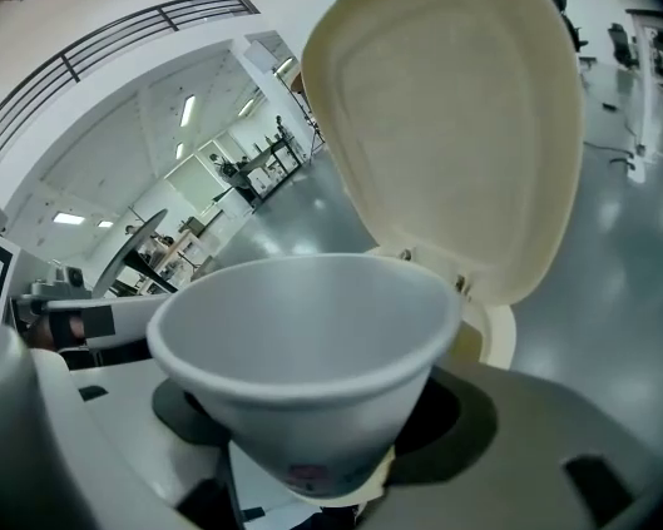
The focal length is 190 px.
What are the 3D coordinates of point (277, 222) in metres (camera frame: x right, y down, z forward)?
(-0.505, -0.400, 1.703)

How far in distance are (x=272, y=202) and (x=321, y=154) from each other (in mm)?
1105

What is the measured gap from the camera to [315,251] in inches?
42.65

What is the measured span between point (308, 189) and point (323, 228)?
84.9 cm

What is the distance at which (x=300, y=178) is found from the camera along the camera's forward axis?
2.312 m

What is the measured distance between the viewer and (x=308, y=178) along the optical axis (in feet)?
6.913

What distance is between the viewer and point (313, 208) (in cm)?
146.2

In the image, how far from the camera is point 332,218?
3.970ft

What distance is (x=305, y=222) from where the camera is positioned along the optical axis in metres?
1.392

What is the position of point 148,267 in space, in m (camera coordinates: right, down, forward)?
(-1.121, 0.032, 0.875)

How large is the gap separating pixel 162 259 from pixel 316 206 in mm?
1985

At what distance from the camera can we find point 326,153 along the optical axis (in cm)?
249.4

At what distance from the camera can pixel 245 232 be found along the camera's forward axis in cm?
209.6

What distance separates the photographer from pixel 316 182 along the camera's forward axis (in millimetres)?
1853

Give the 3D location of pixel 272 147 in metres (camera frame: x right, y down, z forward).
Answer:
(-0.837, -1.705, 2.371)
